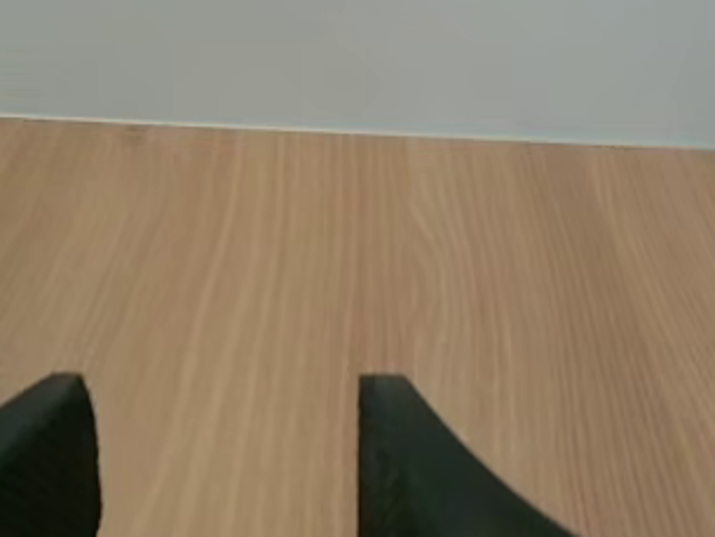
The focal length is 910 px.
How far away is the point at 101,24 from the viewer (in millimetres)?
404

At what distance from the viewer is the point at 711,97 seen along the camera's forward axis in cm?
42.2

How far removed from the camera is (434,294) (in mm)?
350

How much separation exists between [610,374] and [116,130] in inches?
10.03

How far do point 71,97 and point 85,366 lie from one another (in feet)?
0.565

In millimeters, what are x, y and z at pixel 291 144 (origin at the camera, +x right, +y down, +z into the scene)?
(-31, -60, 430)

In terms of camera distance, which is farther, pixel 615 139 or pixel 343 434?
pixel 615 139

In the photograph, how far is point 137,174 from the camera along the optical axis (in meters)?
0.405

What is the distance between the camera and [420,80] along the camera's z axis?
42.0 cm

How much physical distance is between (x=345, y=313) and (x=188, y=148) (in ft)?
0.437

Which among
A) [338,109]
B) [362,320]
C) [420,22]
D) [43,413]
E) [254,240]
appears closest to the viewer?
[43,413]

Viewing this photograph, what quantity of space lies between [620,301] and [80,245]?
212 millimetres

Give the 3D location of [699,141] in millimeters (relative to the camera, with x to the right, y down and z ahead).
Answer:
(165, -62, 438)

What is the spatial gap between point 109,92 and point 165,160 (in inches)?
1.91

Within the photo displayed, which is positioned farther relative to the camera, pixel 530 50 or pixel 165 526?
pixel 530 50

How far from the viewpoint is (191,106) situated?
432mm

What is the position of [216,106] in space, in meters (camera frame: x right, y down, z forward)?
(-0.068, -0.078, 0.432)

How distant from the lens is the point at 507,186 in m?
0.408

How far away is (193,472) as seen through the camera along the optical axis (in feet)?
0.921

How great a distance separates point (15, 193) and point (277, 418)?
17.3 centimetres

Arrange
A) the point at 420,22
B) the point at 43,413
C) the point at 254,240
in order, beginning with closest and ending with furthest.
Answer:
the point at 43,413 → the point at 254,240 → the point at 420,22

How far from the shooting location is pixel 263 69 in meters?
0.418

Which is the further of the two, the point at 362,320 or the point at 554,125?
the point at 554,125
